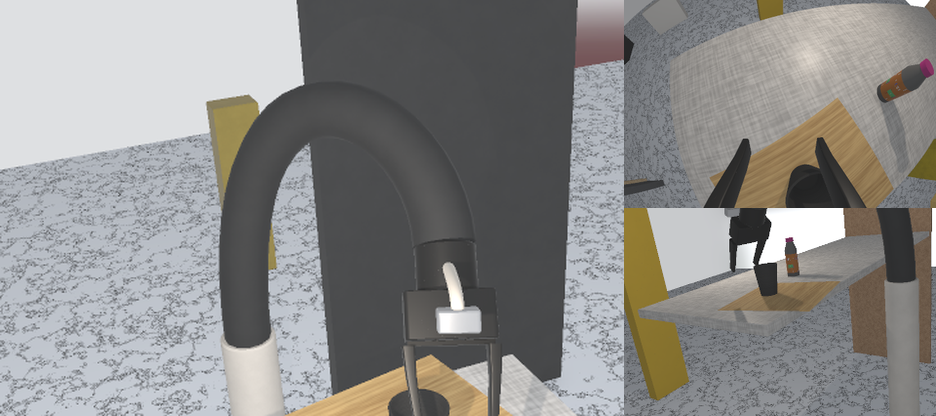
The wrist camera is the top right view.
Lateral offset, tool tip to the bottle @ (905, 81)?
Right by 21.9 cm
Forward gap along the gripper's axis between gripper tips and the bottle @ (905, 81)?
4.9 cm
